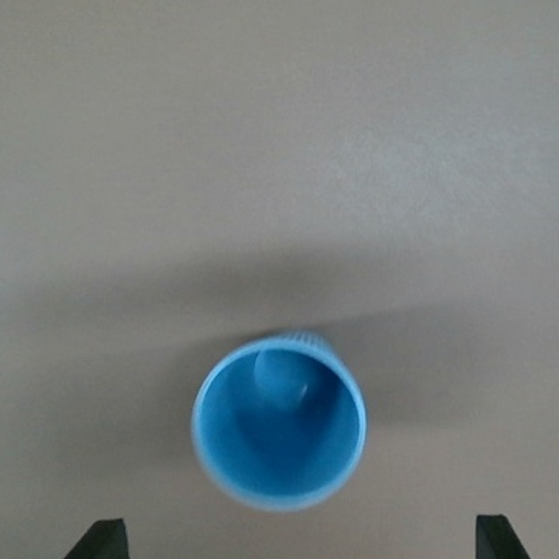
Relative to the TCP, is the blue cup off to the right?
Nope.
The blue cup: how far in front of the fingers, along the direction the hand points? Tell me briefly.
That'd be 21.7 centimeters.
